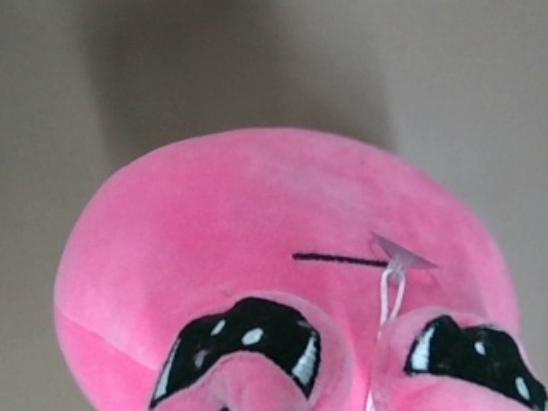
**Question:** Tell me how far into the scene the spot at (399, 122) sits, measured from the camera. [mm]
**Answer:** 480 millimeters

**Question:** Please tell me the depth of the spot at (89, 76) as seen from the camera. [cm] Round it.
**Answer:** 49 centimeters

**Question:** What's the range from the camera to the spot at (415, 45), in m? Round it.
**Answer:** 0.47 meters

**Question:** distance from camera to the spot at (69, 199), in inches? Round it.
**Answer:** 20 inches

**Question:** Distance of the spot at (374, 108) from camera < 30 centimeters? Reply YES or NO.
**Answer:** NO

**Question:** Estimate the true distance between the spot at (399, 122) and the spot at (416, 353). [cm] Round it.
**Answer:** 33 centimeters

